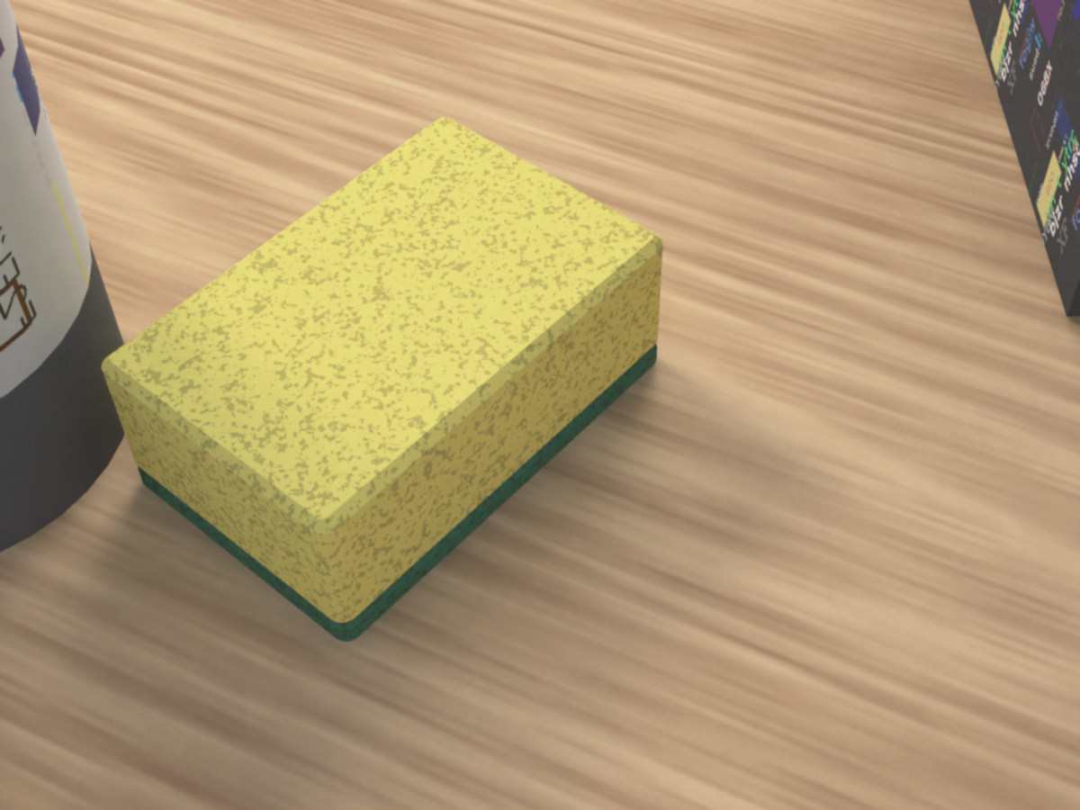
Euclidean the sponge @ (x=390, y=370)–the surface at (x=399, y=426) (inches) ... 0.6
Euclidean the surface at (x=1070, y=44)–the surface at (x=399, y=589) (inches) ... 7.8
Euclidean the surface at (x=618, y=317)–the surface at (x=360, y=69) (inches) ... 5.6
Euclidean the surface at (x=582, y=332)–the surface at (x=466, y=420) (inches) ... 1.4
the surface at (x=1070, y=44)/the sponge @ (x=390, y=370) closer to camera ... sponge @ (x=390, y=370)
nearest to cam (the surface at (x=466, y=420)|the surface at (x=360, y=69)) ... surface at (x=466, y=420)
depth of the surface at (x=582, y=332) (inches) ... 12.3
